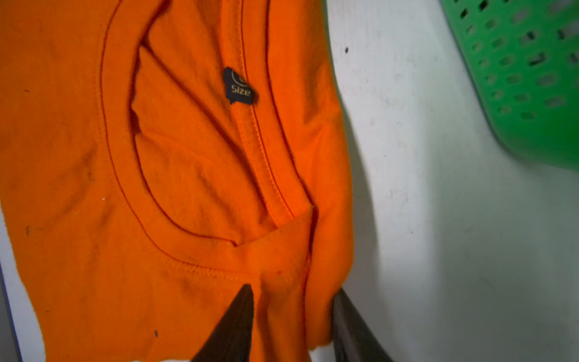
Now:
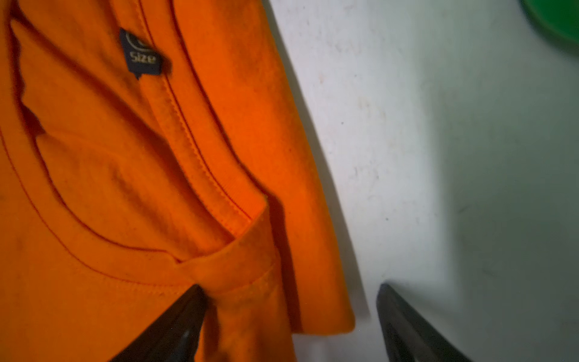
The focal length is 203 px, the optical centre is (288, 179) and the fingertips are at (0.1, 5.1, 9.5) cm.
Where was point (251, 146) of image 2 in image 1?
[309, 166]
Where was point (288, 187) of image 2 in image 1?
[329, 201]
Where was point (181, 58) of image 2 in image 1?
[266, 94]
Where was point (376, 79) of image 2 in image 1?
[412, 128]
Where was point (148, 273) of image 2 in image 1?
[207, 257]
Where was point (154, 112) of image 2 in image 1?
[239, 130]
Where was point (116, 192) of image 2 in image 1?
[200, 187]
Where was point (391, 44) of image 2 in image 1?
[426, 105]
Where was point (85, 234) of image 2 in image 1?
[162, 219]
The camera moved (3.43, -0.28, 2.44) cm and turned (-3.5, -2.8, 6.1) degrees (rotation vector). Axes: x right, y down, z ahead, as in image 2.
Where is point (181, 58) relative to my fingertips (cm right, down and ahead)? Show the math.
Match in image 1: (266, 94)
Lens distortion: small
With the camera's turn undone = (266, 94) rotated by (3.5, 2.8, -6.1) degrees = (266, 82)
Disparity in x = 266 − 181 = 85 px
Pixels from centre = 266 − 288 = -22 px
Depth = (focal length × move right − pixels from centre × move ahead) ÷ disparity = (203 × 3.43 − (-22) × 2.44) ÷ 85 = (696.29 − (-53.68)) ÷ 85 = 749.97 ÷ 85 = 8.8 cm
Right of the camera ≈ -4.7 cm
Down from the camera ≈ -4.9 cm
From the fingertips = (right, down, depth) − fingertips = (-4.7, -4.9, 8.8) − (0.1, 5.1, 9.5) = (-4.8, -10.0, -0.7) cm
Between the fingers? no
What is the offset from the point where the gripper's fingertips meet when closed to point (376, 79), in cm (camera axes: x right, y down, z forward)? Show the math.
Match in image 1: (412, 128)
Lens distortion: small
With the camera's turn undone = (412, 128) rotated by (3.5, 2.8, -6.1) degrees = (421, 99)
Disparity in x = 421 − 376 = 45 px
Pixels from centre = 421 − 288 = 133 px
Depth = (focal length × move right − pixels from centre × move ahead) ÷ disparity = (203 × 3.43 − 133 × 2.44) ÷ 45 = (696.29 − 324.52) ÷ 45 = 371.77 ÷ 45 = 8.3 cm
Right of the camera ≈ 3.5 cm
Down from the camera ≈ -3.8 cm
From the fingertips = (right, down, depth) − fingertips = (3.5, -3.8, 8.3) − (0.1, 5.1, 9.5) = (3.4, -8.9, -1.2) cm
Between the fingers? no
